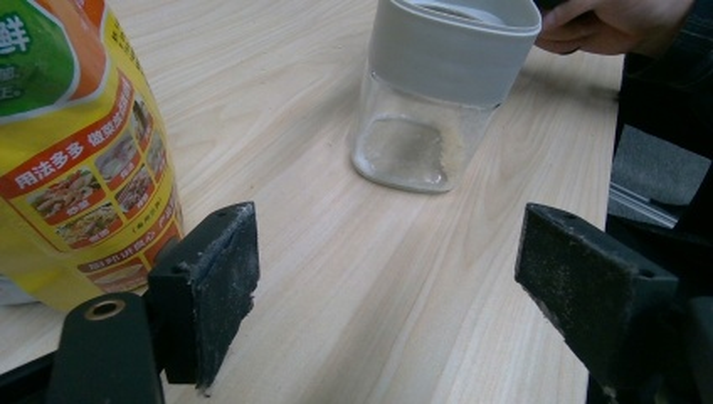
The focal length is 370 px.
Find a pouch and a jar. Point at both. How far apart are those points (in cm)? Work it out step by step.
Pouch: pixel (79, 142), depth ≈ 8.9 cm
Jar: pixel (429, 108), depth ≈ 17.6 cm
Offset in the image plane ≈ 10.8 cm
Depth offset = 17.6 - 8.9 = 8.7 cm
Straight-line distance = √(offset in the image plane² + depth offset²) = √(10.8² + 8.7²) = 13.9 cm
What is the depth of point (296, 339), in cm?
15.7
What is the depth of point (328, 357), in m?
0.154
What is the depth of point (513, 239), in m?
0.213
